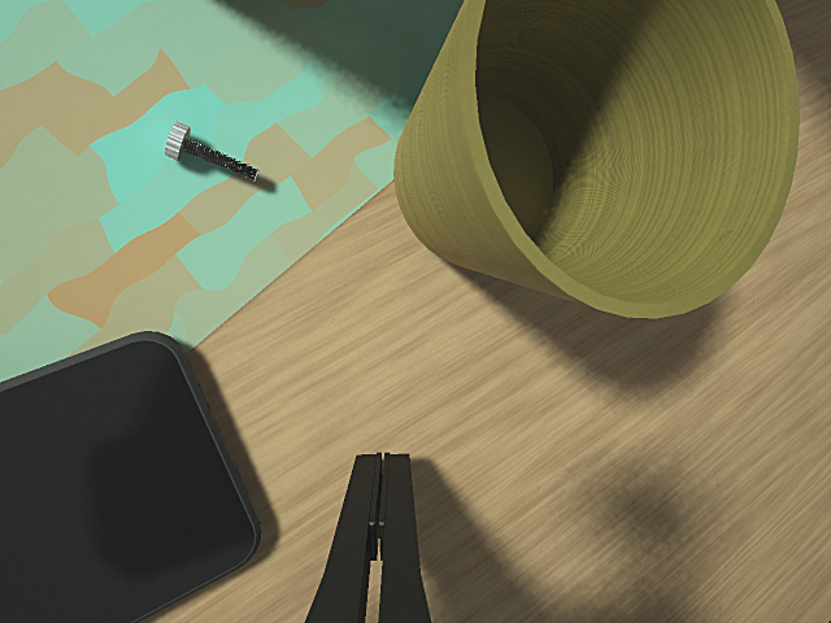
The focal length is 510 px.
Before approaching the bolt, the arm must first move 4.7 cm left and 9.2 cm up.
The cup lies roughly 12.1 cm from the fingertips.
Seen from the wrist camera, the surface at 549,587 is offset from the fingertips by 6.0 cm right.
The separation between the fingertips and the surface at 505,34 measures 12.8 cm.
Compared with the fingertips, the surface at 542,536 sits off to the side by 5.7 cm right.
The forward offset of the bolt from the gripper's fingertips along the gripper's axis is 1.1 cm.
